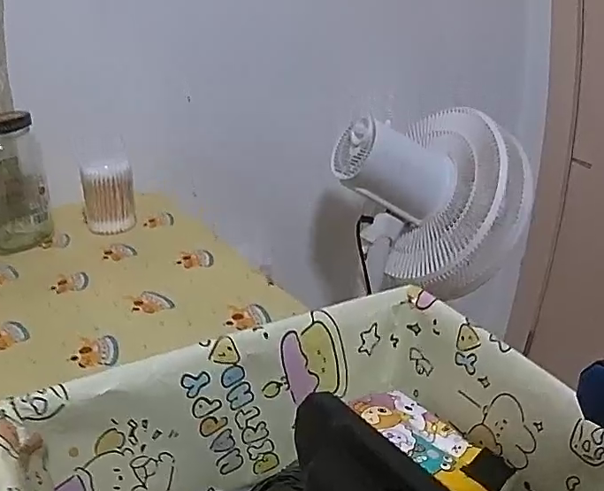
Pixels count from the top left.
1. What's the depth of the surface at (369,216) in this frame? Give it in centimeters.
It's about 77.0 cm away.
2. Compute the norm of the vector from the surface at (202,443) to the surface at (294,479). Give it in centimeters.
That's roughly 4.8 cm.
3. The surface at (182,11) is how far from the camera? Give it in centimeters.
About 65.0 cm from the camera.
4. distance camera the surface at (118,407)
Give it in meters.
Around 0.177 m.
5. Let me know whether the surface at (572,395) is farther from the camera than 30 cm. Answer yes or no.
no
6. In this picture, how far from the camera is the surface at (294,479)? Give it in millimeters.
The surface at (294,479) sits about 171 mm away.
